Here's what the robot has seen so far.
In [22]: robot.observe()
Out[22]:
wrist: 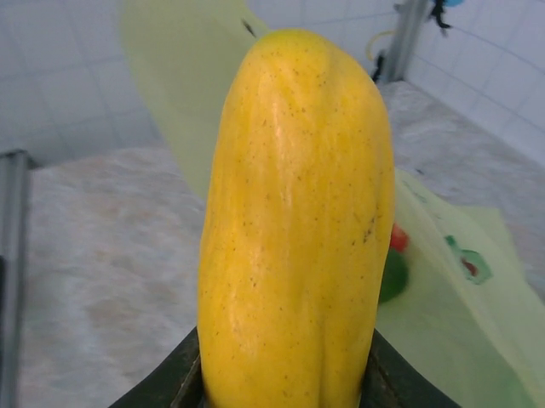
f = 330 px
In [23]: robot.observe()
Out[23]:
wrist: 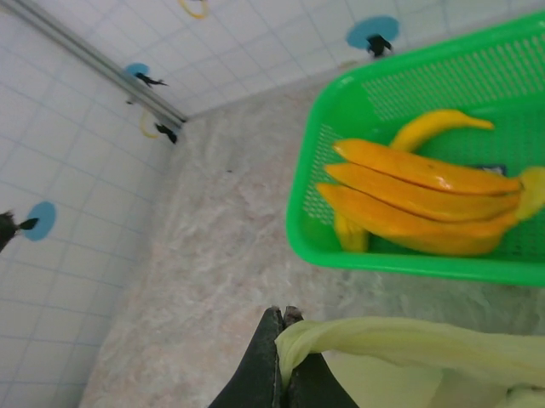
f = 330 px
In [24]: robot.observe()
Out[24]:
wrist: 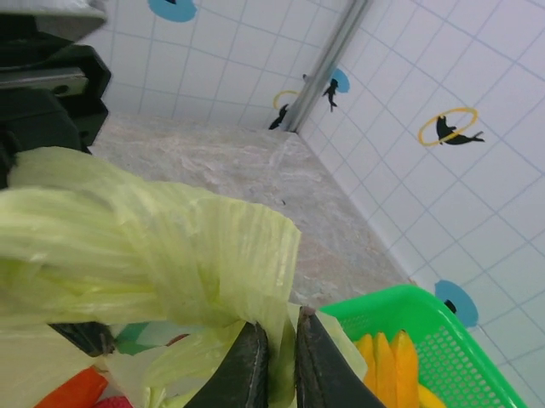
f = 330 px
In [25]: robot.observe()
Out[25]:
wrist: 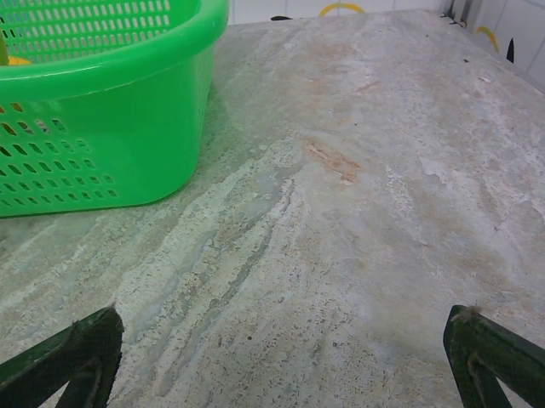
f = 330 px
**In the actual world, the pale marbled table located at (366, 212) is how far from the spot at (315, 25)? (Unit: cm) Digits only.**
31.7

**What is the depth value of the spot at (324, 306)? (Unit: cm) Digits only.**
14.7

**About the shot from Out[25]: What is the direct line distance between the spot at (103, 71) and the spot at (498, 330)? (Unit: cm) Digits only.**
13.5

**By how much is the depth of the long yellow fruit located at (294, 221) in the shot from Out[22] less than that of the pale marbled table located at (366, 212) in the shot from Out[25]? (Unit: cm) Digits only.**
12.2

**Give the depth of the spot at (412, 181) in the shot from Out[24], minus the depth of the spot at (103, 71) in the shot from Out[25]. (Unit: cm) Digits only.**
54.2

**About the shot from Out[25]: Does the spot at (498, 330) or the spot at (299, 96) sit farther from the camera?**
spot at (299, 96)

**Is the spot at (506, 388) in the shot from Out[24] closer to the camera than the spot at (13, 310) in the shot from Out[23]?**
yes

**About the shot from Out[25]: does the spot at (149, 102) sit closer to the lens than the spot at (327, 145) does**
yes

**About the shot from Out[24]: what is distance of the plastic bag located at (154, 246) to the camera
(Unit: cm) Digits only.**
8.9

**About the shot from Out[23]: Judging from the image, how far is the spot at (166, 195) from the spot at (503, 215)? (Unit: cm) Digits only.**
67.5

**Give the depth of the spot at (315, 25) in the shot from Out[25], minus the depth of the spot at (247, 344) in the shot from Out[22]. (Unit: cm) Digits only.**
34.5

